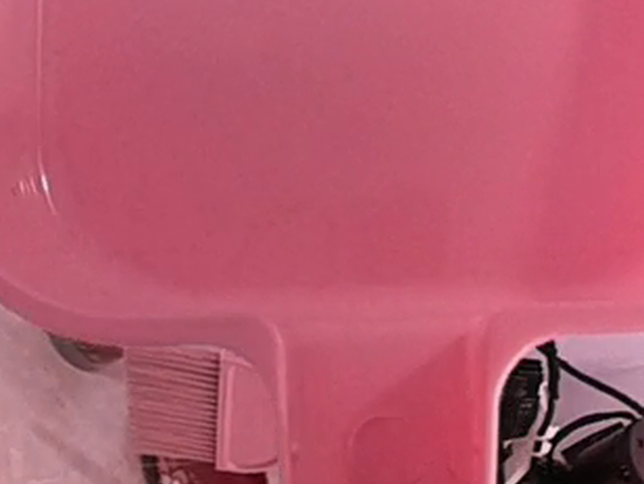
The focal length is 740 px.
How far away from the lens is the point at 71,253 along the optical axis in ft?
0.38

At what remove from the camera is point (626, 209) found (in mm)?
113

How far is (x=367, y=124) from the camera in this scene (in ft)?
0.39

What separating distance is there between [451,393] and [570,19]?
7.1 cm

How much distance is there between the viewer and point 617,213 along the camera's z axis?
113 mm

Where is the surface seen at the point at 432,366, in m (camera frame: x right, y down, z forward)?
(0.012, 0.013, 0.078)

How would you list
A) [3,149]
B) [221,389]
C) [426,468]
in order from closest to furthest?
[426,468] → [3,149] → [221,389]

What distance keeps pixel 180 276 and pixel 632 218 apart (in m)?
0.07

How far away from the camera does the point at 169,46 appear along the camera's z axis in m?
0.12

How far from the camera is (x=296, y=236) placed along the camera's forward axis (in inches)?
4.70

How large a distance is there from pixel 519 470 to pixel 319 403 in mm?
403

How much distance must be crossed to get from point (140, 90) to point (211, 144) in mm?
16

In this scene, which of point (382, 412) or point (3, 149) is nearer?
point (382, 412)

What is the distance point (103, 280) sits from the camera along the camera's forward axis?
11.1cm

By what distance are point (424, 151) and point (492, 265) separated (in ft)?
0.07

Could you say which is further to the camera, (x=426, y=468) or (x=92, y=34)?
(x=92, y=34)

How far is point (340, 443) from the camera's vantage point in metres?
0.08

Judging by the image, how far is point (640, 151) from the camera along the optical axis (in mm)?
113

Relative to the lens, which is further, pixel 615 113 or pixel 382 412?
pixel 615 113

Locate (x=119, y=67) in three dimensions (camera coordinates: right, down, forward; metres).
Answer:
(-0.035, -0.029, 0.121)

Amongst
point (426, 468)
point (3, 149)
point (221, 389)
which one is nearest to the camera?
point (426, 468)

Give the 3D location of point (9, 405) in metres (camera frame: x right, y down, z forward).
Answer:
(-0.235, 0.126, 0.514)

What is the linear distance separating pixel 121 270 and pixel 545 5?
8.4 centimetres
